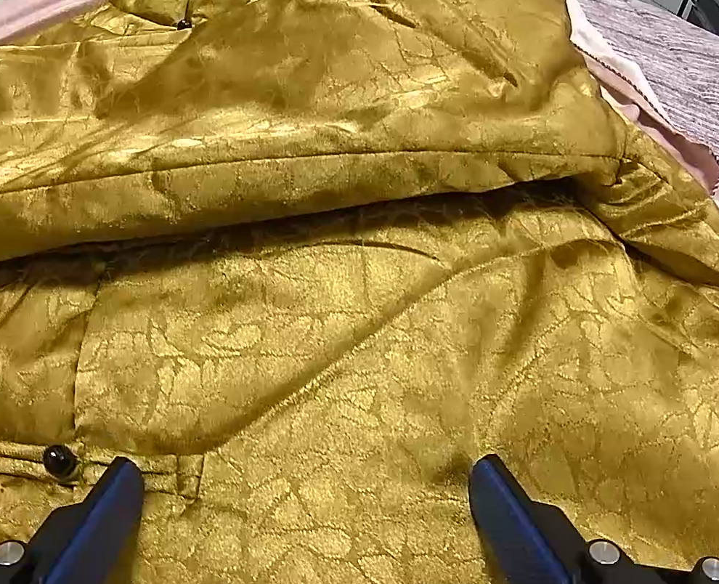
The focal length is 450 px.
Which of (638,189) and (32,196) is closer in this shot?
(32,196)

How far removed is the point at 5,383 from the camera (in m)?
0.101

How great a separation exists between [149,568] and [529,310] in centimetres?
12.3

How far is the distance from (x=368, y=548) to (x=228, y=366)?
5.8 cm

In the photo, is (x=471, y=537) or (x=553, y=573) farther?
(x=471, y=537)

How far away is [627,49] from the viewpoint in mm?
261

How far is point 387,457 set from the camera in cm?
10.2

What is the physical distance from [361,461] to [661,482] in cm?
8.7

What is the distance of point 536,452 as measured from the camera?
104 millimetres

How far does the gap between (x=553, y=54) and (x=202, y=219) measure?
0.148 meters

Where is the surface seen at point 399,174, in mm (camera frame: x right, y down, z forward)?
(12, -35, 128)

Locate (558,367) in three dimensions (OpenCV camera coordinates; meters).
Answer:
(0.056, 0.020, 0.115)

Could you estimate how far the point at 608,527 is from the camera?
9.3 centimetres

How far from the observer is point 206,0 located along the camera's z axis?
238 millimetres

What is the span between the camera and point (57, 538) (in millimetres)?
62

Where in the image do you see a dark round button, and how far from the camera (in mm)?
[59,461], 90 mm

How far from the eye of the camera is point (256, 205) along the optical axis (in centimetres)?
12.4
